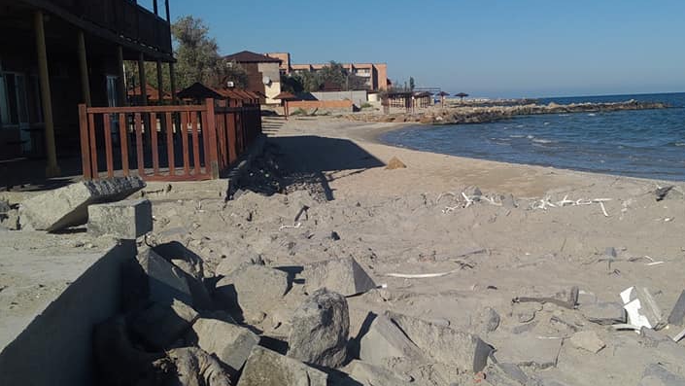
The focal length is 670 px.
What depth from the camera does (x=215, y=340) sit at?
427 cm

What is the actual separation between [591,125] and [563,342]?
185 feet

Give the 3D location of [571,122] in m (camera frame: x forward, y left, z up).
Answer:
(63.46, -21.99, 6.71)

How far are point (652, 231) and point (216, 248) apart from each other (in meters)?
5.35

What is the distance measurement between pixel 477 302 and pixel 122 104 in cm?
1484

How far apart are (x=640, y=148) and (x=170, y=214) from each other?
28.8m

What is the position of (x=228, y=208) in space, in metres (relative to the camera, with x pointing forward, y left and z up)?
(9.36, 1.55, -0.22)

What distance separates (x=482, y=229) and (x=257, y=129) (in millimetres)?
14584

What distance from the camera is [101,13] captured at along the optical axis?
47.2 feet

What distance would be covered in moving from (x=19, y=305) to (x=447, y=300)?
138 inches

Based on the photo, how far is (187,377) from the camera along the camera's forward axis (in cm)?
377

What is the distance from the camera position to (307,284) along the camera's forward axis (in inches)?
224

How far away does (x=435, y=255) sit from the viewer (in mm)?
7541

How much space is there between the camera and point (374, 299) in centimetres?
582

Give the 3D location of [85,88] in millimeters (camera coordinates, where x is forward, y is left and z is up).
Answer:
(13368, 4910, 1989)

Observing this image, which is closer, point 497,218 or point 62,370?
point 62,370

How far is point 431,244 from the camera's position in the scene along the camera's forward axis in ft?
26.5

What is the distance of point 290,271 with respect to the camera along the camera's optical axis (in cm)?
651

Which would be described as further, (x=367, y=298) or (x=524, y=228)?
(x=524, y=228)

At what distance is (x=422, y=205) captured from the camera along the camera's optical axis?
1017 cm

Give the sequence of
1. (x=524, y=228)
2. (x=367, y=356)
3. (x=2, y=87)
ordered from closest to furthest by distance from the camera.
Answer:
(x=367, y=356) < (x=524, y=228) < (x=2, y=87)

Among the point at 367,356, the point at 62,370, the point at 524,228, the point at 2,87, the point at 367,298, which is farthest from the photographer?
the point at 2,87

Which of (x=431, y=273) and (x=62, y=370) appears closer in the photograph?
(x=62, y=370)
